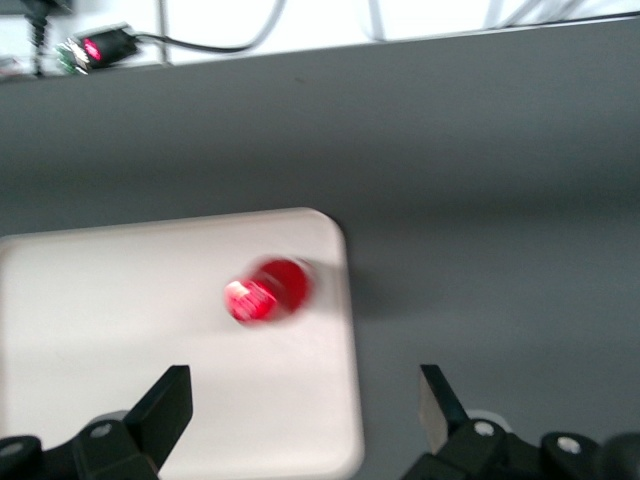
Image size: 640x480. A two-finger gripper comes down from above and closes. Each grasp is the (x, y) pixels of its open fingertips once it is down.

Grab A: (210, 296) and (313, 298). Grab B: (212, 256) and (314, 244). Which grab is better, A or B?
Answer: A

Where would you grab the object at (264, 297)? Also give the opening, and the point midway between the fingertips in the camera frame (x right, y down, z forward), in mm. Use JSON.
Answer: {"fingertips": [[245, 257], [294, 328]], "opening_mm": 71, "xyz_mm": [-45, 43, 318]}

